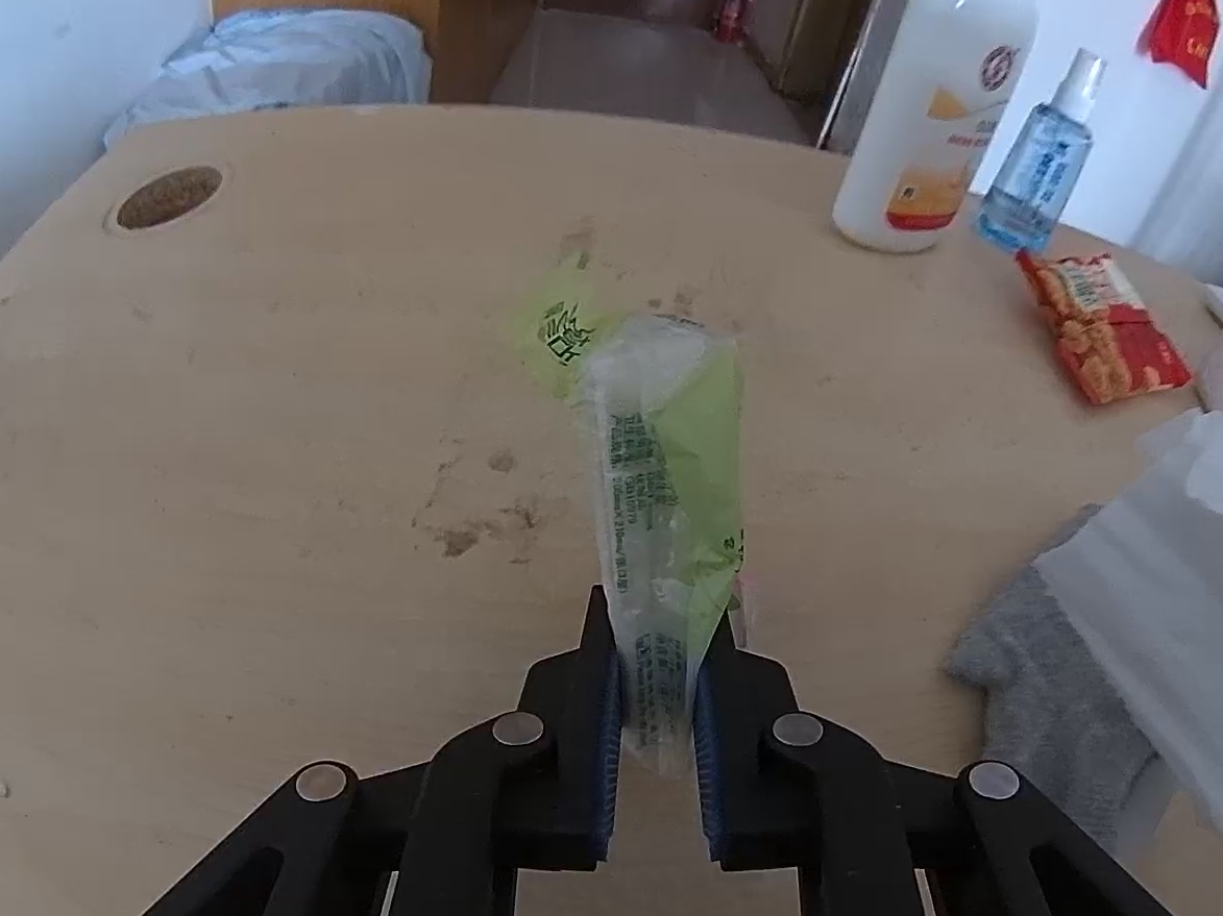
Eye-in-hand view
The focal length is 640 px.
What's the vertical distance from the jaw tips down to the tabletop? Approx. 1.5 cm
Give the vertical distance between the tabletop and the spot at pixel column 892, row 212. Approx. 2.4 cm
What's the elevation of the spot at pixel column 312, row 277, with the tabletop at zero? Approx. 0.0 cm
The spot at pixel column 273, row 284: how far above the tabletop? Approx. 0.0 cm
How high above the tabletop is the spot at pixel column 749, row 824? Approx. 6.0 cm
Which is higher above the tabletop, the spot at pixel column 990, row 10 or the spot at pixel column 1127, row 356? The spot at pixel column 990, row 10
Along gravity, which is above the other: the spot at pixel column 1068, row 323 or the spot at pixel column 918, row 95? The spot at pixel column 918, row 95
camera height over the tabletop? Approx. 13.6 cm
